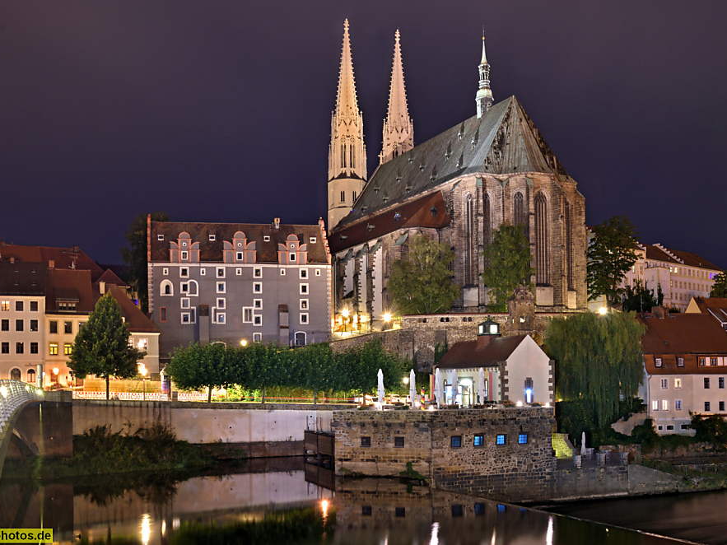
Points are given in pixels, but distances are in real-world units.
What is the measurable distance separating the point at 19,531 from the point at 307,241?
53.4 m

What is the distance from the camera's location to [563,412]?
5201cm

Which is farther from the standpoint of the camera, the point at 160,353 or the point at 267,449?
the point at 160,353

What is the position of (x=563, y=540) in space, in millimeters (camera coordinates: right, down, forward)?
(7349, 9845, 34487)

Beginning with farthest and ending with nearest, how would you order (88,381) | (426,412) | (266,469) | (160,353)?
(160,353)
(88,381)
(266,469)
(426,412)

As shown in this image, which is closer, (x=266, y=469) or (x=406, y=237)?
(x=266, y=469)

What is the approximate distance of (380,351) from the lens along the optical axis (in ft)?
198

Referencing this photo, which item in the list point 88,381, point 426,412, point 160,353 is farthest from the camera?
point 160,353

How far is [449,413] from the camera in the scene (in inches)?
1628

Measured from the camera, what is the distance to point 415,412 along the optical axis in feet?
136

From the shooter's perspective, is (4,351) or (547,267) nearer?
(4,351)

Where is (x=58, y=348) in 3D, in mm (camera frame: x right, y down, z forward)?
(-20901, 5227, 65111)

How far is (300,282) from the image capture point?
76428 mm

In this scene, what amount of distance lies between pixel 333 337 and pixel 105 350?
23147mm

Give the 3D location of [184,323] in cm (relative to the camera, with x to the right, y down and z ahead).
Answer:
(-1393, 395, 7379)

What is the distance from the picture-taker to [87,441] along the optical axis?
49.1 meters

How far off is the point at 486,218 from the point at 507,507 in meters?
41.9

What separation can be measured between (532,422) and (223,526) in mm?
14814

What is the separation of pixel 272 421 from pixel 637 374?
20978mm

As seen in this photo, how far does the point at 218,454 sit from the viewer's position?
5179 centimetres

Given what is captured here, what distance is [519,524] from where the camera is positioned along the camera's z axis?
36980 mm

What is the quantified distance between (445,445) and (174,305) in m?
37.9

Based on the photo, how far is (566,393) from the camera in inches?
2062
